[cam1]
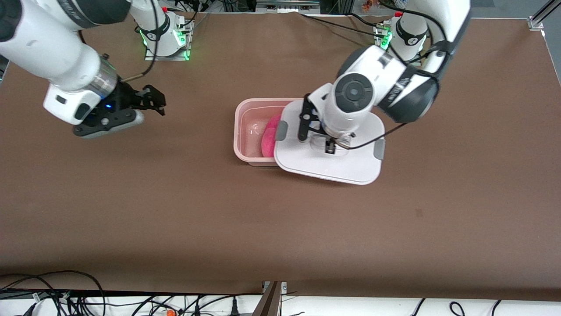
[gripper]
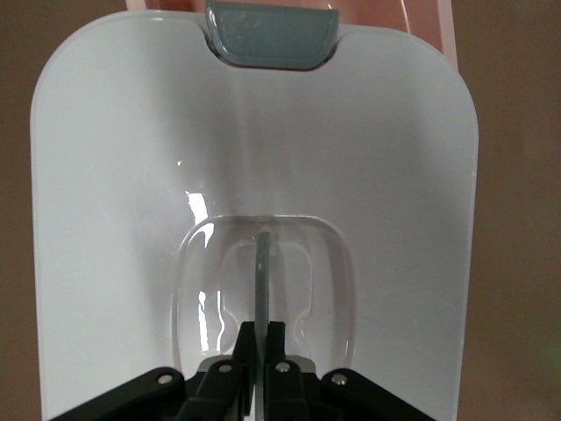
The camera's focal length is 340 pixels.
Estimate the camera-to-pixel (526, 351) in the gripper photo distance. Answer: 0.474 m.
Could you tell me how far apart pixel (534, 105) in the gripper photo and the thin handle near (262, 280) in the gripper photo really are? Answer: 0.453 m.
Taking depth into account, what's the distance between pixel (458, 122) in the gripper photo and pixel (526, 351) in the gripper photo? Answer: 0.454 m.
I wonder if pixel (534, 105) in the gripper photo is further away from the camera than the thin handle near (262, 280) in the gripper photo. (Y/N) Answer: Y.
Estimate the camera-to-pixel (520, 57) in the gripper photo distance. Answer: 0.415 m.
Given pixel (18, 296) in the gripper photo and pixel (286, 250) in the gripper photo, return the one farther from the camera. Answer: Pixel (18, 296) in the gripper photo.
